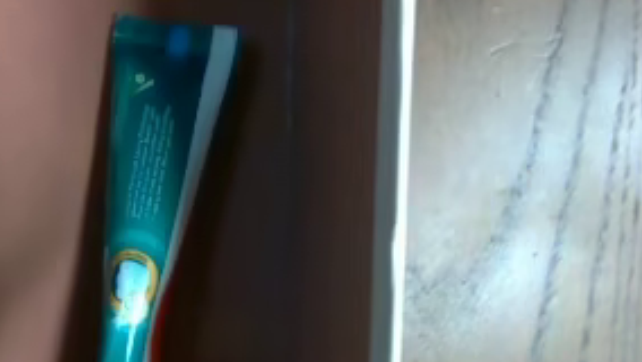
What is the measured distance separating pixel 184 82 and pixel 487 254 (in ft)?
0.34

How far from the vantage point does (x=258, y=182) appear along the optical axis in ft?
0.68

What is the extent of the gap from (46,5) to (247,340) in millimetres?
108

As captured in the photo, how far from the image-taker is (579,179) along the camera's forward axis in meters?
0.23

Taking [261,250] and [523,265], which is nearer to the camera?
[261,250]

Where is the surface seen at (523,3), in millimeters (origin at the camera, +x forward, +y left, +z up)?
(225, -56, 50)

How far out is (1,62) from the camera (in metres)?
0.19

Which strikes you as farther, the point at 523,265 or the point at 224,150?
the point at 523,265

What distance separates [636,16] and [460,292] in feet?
0.31

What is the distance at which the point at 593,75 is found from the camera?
0.23 meters

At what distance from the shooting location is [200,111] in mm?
188

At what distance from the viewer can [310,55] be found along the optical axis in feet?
0.61

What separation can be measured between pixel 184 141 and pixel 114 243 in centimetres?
3.1

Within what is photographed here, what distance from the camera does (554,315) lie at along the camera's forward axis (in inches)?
9.16

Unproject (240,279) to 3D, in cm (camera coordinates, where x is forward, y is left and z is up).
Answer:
(20.8, 2.3, -2.8)

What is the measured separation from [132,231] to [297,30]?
2.81 inches

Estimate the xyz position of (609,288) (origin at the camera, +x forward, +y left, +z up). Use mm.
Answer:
(236, -86, -33)

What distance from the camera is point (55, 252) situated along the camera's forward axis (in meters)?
0.20

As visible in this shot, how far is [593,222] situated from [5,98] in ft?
0.57

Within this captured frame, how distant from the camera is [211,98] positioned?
0.19m
